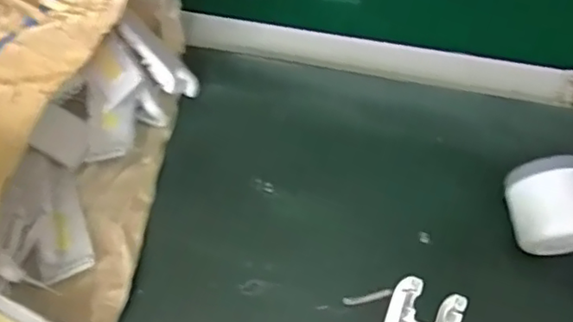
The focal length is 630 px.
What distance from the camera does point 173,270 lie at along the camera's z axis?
0.47 metres

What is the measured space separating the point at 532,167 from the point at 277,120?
19.5 cm

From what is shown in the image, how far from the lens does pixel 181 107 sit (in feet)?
1.71

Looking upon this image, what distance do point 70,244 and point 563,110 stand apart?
1.253 ft

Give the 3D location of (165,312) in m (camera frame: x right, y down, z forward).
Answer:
(-0.084, 0.108, 0.461)

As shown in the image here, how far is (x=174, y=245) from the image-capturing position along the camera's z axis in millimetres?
474

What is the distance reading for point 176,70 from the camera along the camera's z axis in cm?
51.0

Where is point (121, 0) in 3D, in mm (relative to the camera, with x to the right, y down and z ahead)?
(-108, -107, 440)

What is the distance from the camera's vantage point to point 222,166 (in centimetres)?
48.9

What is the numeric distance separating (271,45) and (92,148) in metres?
0.16

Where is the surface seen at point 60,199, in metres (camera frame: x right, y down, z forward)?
(-0.166, 0.029, 0.496)

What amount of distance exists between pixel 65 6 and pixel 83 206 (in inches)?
5.84

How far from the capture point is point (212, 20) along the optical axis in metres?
0.55

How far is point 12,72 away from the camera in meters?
0.45

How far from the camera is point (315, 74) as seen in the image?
20.20 inches

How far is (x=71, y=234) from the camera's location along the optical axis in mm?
487

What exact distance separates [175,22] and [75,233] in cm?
18.5
